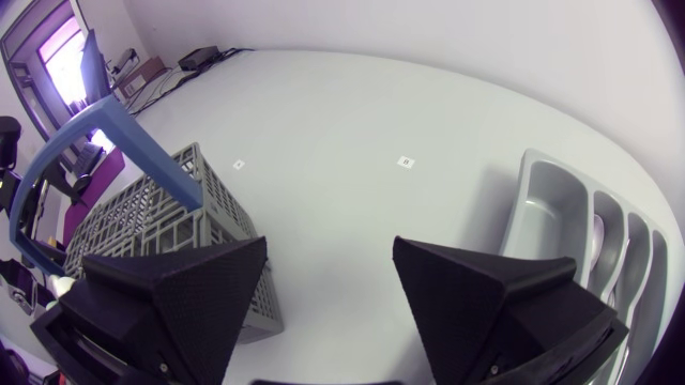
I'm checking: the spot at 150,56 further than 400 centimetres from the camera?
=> No.
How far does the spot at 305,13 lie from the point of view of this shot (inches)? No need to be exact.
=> It's about 20 inches away.
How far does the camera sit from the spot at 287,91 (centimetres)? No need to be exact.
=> Approximately 45 centimetres.
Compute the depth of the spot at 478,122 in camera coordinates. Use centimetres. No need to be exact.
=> Close to 30 centimetres.
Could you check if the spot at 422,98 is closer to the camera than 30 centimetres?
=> No.
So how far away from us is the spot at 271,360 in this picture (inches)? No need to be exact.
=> About 7 inches.
